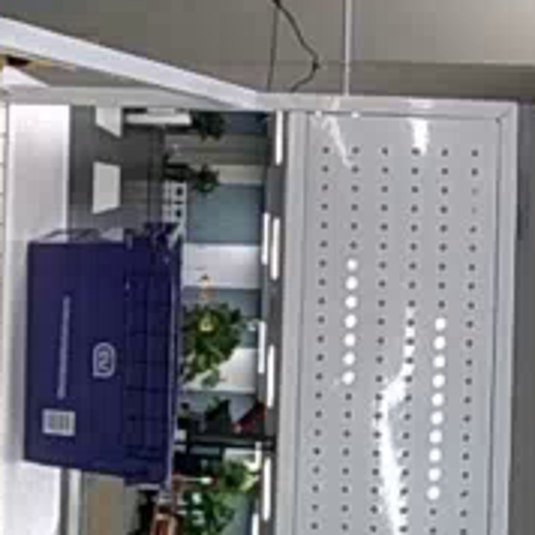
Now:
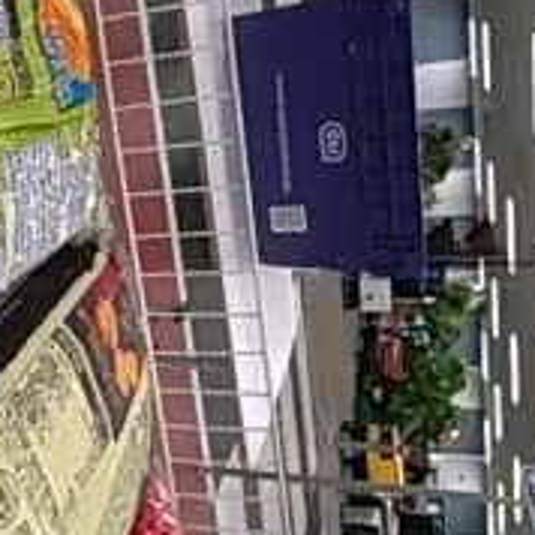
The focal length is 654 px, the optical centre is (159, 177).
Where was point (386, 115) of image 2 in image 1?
[148, 344]
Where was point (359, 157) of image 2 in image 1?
[123, 376]
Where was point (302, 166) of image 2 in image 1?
[76, 377]
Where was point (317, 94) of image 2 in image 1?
[93, 321]
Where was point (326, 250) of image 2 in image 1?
[86, 455]
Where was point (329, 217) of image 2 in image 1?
[92, 425]
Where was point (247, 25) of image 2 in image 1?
[42, 252]
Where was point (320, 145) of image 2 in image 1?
[93, 361]
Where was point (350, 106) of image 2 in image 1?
[121, 333]
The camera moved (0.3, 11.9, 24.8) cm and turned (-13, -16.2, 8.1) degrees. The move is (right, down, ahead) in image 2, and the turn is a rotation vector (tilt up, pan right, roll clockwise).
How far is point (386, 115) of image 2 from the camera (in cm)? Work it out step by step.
Match in image 1: (148, 344)
Lens distortion: small
Without the rotation = (148, 344) rotated by (13, 16.2, -8.1) degrees = (348, 182)
Parallax in y = 182 - 115 = 67 px
Pixels from centre = 182 - 177 = 5 px
Depth = (focal length * move down - pixels from centre * move ahead) / parallax = (654 * 11.9 - 5 * 24.8) / 67 = (7782.6 - 124) / 67 = 7658.6 / 67 = 114.3 cm
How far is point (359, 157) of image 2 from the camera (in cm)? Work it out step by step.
Match in image 1: (123, 376)
Lens distortion: small
Without the rotation = (123, 376) rotated by (13, 16.2, -8.1) degrees = (326, 215)
Parallax in y = 215 - 157 = 58 px
Pixels from centre = 215 - 177 = 38 px
Depth = (focal length * move down - pixels from centre * move ahead) / parallax = (654 * 11.9 - 38 * 24.8) / 58 = (7782.6 - 942.4) / 58 = 6840.2 / 58 = 117.9 cm
